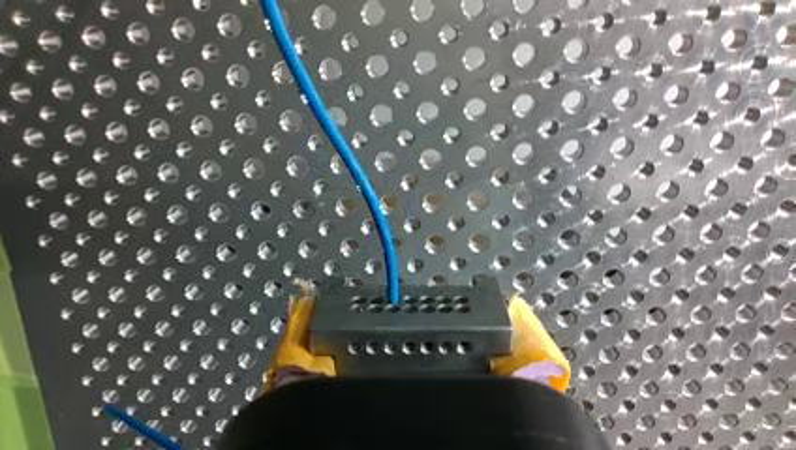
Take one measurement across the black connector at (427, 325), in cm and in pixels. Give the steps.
True size ≈ 4.1 cm
Edges: (310, 327), (509, 325)
Size in pixels = √((509 - 310)² + (327 - 325)²) = 199 px
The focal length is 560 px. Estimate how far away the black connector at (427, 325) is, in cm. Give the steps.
Depth = focal length · true size / size in pixels = 560 · 4.1 / 199 = 11.5 cm
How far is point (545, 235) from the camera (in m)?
0.255
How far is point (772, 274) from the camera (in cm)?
25.3
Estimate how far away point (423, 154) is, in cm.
24.8
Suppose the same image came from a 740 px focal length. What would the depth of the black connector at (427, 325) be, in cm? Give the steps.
Depth = focal length · true size / size in pixels = 740 · 4.1 / 199 = 15.2 cm
